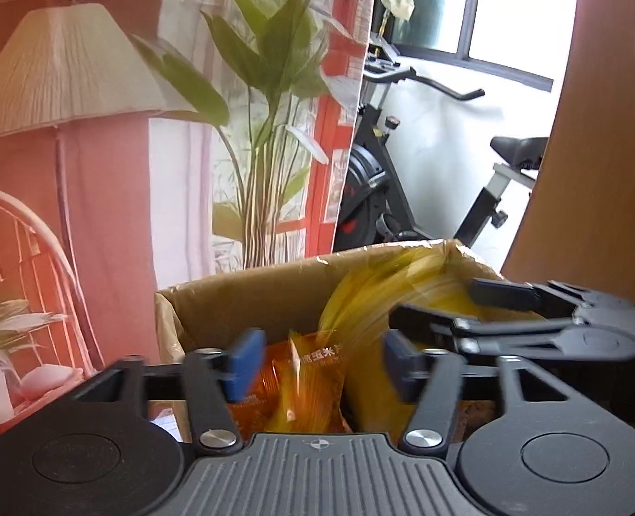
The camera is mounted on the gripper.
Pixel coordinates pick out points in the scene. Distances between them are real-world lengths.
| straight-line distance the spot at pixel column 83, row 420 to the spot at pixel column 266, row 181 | 471 millimeters |
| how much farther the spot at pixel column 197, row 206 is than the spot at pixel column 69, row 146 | 168 millimeters |
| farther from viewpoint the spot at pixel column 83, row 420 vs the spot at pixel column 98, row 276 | the spot at pixel column 98, row 276 |
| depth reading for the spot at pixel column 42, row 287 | 309 millimeters |
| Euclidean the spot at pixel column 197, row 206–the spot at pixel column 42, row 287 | 230 millimeters |
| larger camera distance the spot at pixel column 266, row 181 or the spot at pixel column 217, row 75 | the spot at pixel column 266, row 181 |
